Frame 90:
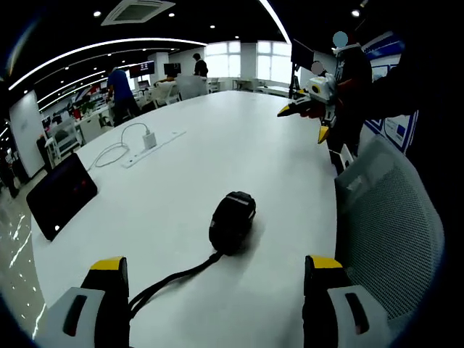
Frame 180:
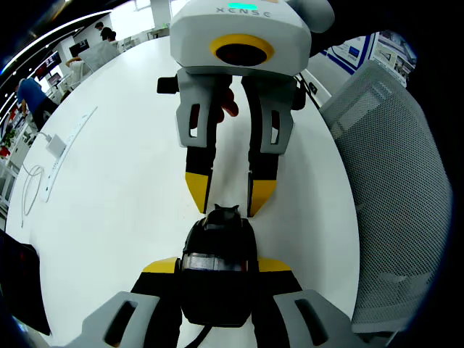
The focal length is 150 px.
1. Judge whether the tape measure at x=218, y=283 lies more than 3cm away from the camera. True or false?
true
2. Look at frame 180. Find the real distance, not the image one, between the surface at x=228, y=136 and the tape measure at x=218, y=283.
Close to 19.3cm.
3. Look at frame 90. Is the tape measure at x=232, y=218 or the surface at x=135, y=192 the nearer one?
The closer one is the tape measure at x=232, y=218.
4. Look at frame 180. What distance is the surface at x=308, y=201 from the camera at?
I'd estimate 17.3cm.
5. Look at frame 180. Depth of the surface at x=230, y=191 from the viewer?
Close to 17.8cm.
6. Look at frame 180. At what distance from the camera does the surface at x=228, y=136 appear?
About 21.7cm from the camera.
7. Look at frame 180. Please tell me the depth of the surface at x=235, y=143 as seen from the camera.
Maybe 21.0cm.
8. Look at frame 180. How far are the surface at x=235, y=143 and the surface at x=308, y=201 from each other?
12.6cm
